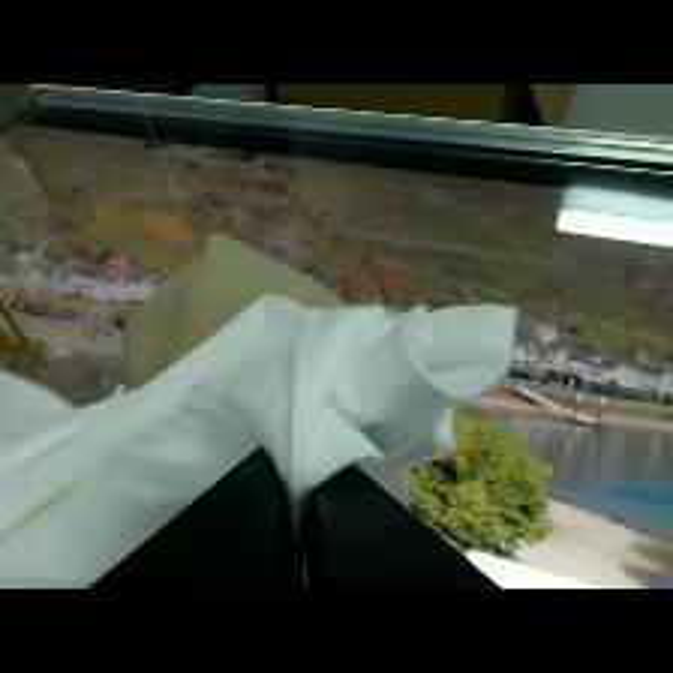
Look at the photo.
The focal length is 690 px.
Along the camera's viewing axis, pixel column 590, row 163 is 91.2 centimeters out.
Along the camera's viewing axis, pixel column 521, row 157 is 93.7 centimeters out.
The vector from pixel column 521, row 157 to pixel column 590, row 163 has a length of 8.8 centimeters.
